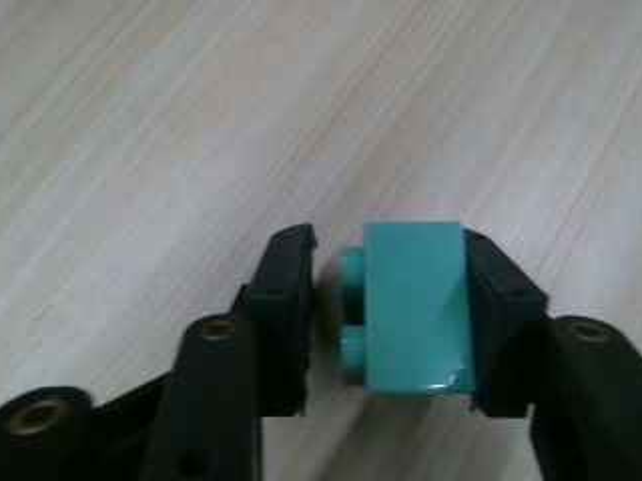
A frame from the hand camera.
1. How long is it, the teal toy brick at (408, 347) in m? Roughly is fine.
0.03 m.
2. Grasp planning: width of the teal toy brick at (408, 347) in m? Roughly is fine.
0.02 m.
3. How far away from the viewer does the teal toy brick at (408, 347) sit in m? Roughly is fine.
0.08 m.
